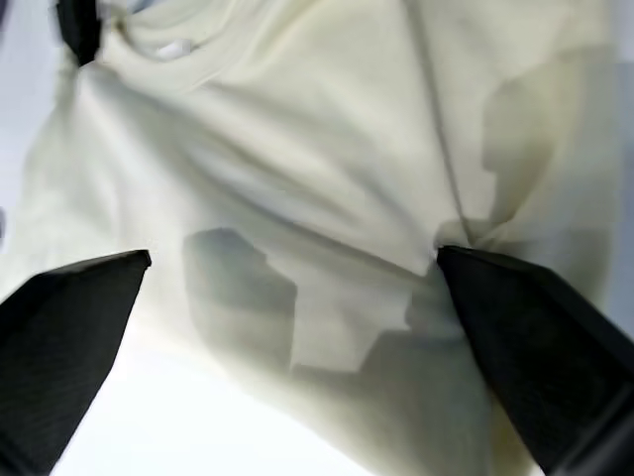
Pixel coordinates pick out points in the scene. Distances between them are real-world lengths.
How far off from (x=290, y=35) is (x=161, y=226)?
9.5cm

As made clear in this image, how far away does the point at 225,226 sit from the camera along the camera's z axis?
0.119m

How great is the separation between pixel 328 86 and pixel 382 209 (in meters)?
0.049

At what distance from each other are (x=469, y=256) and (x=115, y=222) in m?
0.163

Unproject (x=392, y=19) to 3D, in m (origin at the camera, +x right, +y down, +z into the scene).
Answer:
(0.024, -0.074, 0.095)

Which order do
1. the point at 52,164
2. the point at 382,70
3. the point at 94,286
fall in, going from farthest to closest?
the point at 52,164, the point at 382,70, the point at 94,286

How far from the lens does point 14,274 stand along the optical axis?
7.91 inches

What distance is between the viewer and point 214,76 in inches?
5.44

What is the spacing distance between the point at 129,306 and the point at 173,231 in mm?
46

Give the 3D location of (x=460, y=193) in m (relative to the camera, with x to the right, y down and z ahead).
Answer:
(0.043, -0.017, 0.090)

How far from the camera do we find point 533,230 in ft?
0.264

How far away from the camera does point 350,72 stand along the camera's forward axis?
0.103 meters

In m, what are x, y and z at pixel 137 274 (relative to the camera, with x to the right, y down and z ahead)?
(-0.056, 0.007, 0.094)

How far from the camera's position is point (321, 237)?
103mm

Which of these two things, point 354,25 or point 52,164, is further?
point 52,164

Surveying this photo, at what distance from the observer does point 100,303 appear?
76mm

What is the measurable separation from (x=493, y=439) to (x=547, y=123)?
82 millimetres

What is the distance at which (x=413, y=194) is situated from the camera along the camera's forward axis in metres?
0.094

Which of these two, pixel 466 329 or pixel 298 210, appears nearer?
pixel 466 329

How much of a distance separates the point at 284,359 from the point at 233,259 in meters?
0.042

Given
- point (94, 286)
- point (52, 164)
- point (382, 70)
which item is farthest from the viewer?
point (52, 164)

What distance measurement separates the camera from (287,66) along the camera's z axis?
0.116 metres
